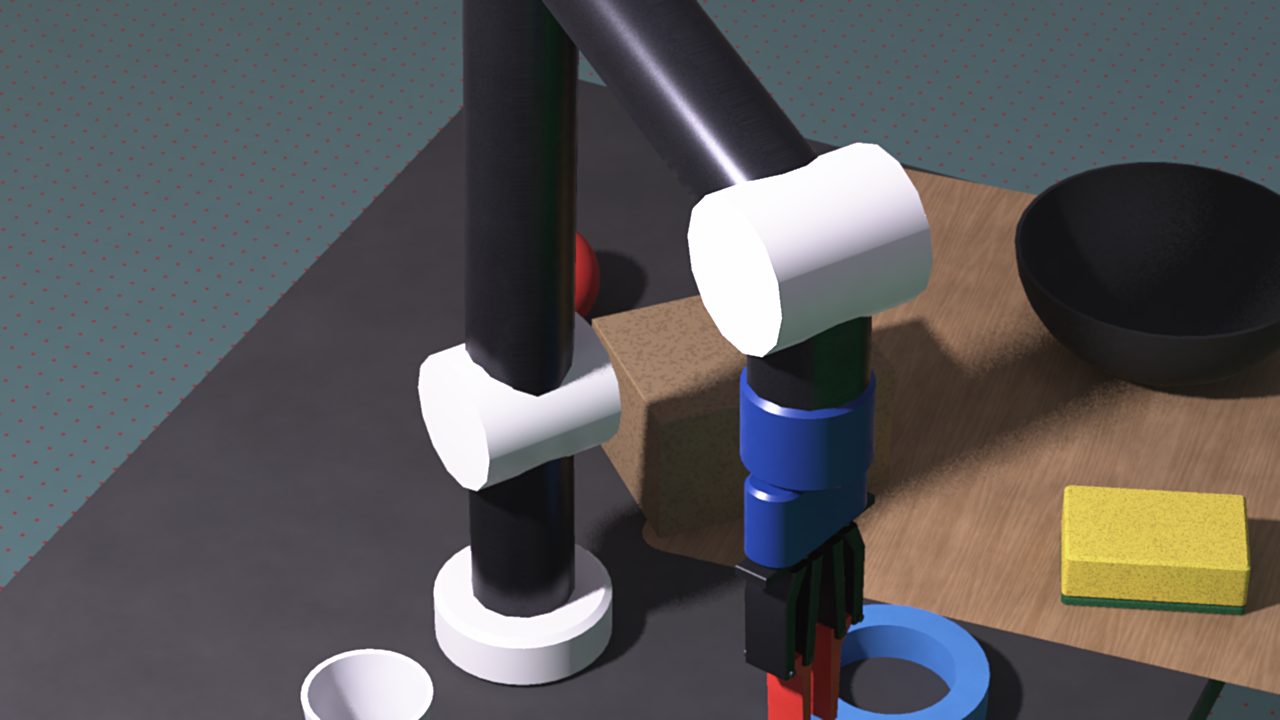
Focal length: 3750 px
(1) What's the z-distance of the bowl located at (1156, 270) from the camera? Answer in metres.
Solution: about 2.43 m
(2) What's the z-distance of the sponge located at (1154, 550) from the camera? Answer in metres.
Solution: about 2.16 m
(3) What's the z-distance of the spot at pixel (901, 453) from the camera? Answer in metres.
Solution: about 2.29 m
